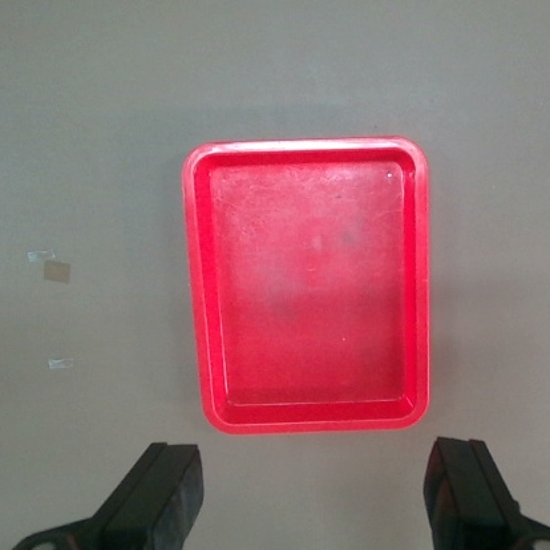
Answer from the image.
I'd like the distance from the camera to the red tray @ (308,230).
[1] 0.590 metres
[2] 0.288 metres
1
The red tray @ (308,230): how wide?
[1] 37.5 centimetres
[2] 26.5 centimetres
2
